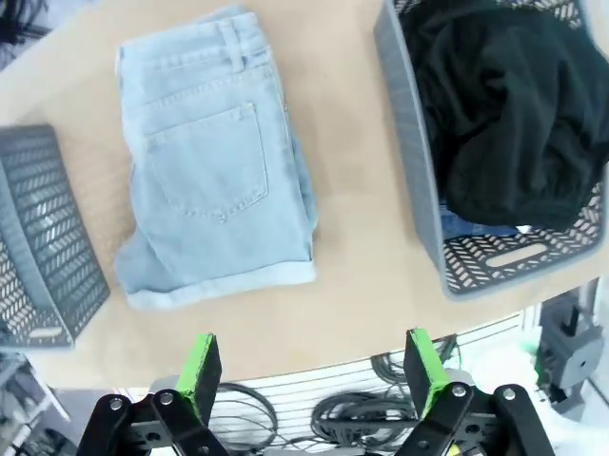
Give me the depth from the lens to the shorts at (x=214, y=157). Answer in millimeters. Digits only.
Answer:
373
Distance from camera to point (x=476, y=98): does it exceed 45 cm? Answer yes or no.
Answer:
no
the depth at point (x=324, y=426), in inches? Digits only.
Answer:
27.1
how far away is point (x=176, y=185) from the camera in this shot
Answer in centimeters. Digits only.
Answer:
37.7
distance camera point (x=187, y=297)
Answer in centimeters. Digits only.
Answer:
42.6
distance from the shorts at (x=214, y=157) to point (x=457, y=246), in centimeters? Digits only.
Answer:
30.9
